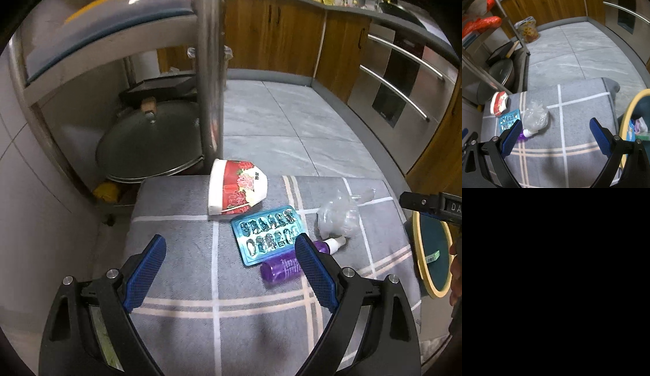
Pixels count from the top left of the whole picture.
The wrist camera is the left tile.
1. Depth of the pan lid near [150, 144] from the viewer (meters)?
Somewhere near 0.346 m.
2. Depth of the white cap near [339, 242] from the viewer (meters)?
Somewhere near 0.207 m.
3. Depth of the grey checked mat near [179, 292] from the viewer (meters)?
Somewhere near 0.184 m.
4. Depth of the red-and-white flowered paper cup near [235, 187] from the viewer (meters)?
Somewhere near 0.246 m.
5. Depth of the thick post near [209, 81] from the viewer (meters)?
Somewhere near 0.194 m.
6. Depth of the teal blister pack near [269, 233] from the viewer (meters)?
Somewhere near 0.229 m.
